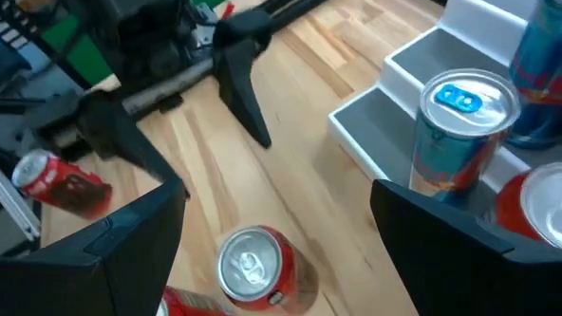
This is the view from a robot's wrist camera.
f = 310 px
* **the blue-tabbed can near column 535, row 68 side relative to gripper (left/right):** right
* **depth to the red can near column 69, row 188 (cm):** 41.7
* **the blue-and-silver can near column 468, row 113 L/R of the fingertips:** right
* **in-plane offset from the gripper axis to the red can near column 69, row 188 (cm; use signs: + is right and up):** -26.5, -14.8
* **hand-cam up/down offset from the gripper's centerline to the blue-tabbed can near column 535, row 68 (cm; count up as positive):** +3.2
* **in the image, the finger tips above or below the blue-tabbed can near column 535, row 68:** below
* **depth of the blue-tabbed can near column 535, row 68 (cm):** 19.3
